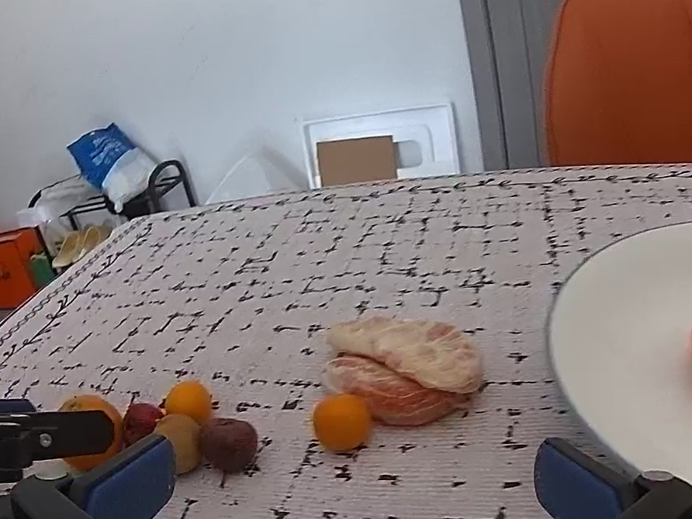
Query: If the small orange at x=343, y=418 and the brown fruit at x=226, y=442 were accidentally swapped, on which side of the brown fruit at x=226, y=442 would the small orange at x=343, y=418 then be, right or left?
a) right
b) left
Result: b
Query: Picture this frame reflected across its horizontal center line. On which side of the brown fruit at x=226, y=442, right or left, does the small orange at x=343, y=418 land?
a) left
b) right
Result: b
